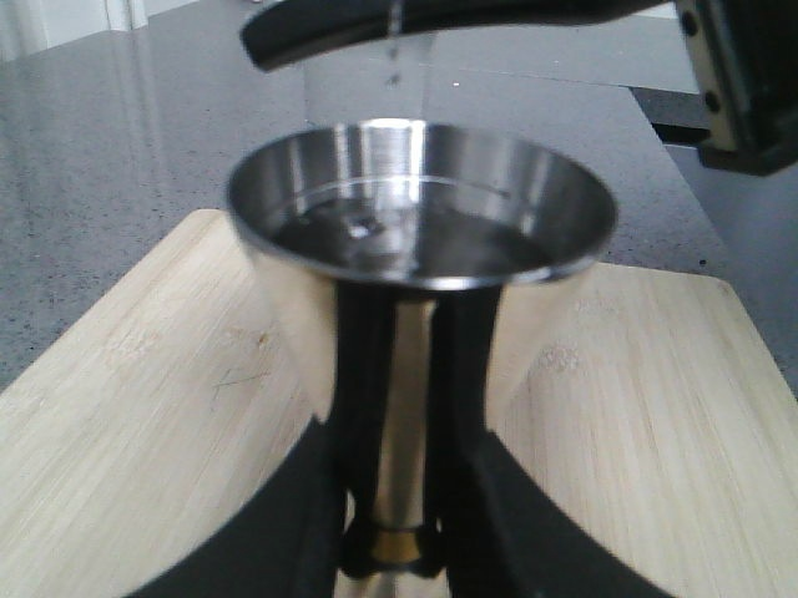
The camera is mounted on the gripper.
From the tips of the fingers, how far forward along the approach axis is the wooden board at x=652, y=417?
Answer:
In the gripper's forward direction, the gap from the tips to the wooden board measures 0.091m.
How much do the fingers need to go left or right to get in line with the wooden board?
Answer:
Laterally, the wooden board lies away from the gripper tips by 0.092m to the right.
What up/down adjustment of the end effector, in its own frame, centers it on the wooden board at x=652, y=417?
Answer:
In gripper coordinates, the vertical correction needed to align with the wooden board at x=652, y=417 is 0.054m down.
